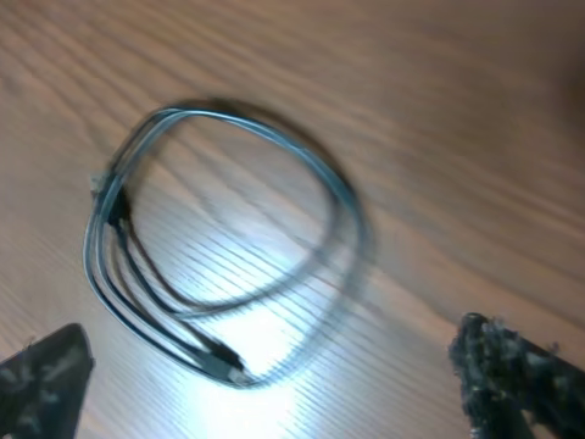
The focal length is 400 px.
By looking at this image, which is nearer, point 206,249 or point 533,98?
point 533,98

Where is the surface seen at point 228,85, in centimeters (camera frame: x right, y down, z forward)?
(-3.4, -7.0, 20.6)

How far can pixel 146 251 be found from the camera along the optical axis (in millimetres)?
235

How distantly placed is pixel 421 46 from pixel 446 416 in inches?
6.80

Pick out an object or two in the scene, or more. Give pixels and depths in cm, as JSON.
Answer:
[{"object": "coil", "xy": [219, 359], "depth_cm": 22.8}]

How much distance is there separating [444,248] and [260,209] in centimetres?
9.1

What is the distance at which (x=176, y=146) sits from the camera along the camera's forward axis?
0.722 ft

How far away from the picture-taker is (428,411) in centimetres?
19.8

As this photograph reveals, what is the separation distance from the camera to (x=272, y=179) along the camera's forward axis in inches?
8.10

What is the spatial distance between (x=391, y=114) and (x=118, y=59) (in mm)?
159

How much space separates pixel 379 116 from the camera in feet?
0.61

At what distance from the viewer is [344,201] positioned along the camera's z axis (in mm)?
196

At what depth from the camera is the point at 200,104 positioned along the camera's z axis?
21.2 centimetres

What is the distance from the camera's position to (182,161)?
0.22 metres

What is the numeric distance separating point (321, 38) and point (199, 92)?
0.07 meters

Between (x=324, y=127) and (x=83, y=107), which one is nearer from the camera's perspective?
(x=324, y=127)

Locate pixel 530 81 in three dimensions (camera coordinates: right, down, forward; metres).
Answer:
(0.097, -0.057, 0.168)

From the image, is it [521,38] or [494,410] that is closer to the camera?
[494,410]
